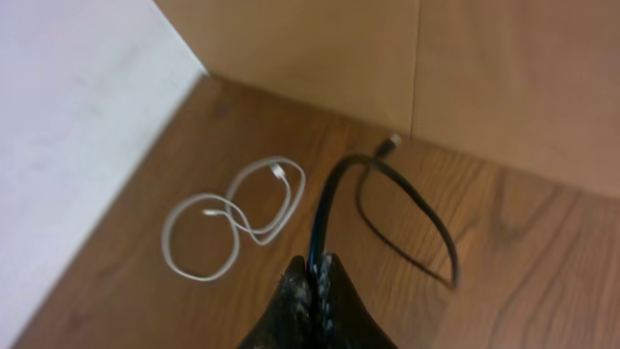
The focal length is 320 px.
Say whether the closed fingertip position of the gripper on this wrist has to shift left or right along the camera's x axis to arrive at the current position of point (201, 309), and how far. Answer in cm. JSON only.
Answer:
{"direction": "left", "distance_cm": 14.5}

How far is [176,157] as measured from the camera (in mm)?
549

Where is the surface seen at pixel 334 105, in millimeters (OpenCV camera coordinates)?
(43, -105, 488)

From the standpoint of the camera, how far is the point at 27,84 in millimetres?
391

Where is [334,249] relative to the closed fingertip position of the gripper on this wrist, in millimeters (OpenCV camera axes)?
(37, 66, 321)

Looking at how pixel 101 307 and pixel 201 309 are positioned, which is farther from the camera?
pixel 101 307

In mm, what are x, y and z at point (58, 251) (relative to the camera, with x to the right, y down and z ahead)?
(-397, 125, 497)

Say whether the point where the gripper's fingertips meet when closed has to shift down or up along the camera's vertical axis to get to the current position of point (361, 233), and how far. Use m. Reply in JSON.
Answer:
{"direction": "down", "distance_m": 0.044}

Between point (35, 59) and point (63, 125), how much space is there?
91 millimetres

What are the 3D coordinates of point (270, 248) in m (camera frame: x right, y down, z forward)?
(-0.051, 0.105, 0.438)

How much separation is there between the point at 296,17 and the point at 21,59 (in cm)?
33.8

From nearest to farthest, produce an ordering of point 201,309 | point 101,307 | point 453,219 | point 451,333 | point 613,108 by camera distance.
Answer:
point 613,108, point 451,333, point 453,219, point 201,309, point 101,307

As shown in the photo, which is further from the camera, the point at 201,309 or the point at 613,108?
the point at 201,309

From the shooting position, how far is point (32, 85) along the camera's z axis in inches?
15.57

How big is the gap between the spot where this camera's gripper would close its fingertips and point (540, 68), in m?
0.29

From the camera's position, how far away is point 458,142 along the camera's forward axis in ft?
1.36

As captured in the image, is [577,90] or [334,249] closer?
[577,90]

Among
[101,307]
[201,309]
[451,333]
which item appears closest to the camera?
[451,333]

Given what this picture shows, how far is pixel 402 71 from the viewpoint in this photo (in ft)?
1.15

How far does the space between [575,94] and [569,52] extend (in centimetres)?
4.8

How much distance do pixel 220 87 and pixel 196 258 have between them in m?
0.31

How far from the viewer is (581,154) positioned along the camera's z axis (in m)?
0.33

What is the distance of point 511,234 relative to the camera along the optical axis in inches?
14.59

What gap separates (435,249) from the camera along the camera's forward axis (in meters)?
0.38

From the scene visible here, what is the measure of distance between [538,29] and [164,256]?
0.52 m

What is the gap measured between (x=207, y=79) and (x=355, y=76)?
1.090ft

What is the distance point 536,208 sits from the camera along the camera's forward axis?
374 mm
